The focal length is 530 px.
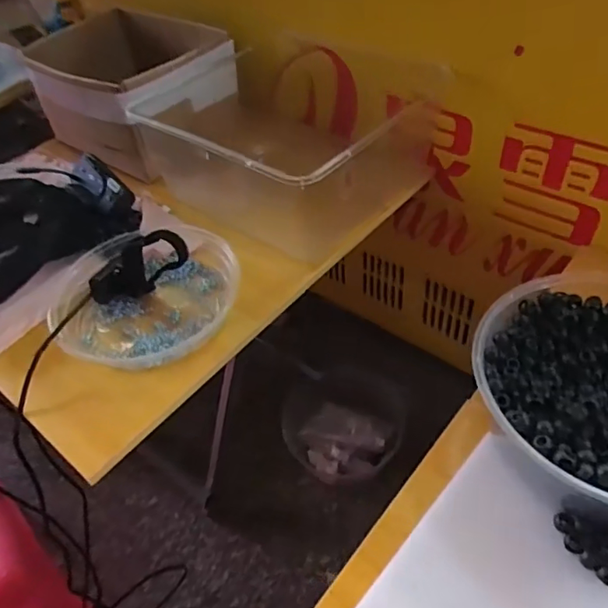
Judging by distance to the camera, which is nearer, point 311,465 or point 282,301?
point 282,301

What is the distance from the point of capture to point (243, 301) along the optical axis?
636mm

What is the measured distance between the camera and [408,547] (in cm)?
45.8

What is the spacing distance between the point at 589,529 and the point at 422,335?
812 millimetres

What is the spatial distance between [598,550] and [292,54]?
0.856m

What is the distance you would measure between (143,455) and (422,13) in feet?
3.833

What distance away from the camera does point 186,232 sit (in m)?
0.726

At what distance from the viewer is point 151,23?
103.7 cm

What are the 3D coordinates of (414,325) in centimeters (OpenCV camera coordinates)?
(26.3, 5.0, 125.5)

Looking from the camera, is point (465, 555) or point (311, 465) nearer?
point (465, 555)

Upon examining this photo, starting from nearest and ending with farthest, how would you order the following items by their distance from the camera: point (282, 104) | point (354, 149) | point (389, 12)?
point (354, 149)
point (389, 12)
point (282, 104)

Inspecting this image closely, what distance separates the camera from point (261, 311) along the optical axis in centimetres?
64.3

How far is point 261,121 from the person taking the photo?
950 millimetres

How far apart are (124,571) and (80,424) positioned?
2.314 feet

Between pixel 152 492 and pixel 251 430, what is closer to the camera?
pixel 251 430

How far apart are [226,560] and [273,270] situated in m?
0.716

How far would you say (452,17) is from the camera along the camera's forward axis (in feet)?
2.168

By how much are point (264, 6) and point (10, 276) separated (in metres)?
0.629

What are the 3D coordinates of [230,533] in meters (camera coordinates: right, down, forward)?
(-0.157, 0.486, 1.116)

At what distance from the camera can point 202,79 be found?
34.17 inches

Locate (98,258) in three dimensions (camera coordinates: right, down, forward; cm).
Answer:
(-28.7, -6.4, 73.4)

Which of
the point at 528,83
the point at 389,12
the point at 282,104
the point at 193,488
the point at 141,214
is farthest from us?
the point at 193,488

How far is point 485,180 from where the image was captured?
0.784m
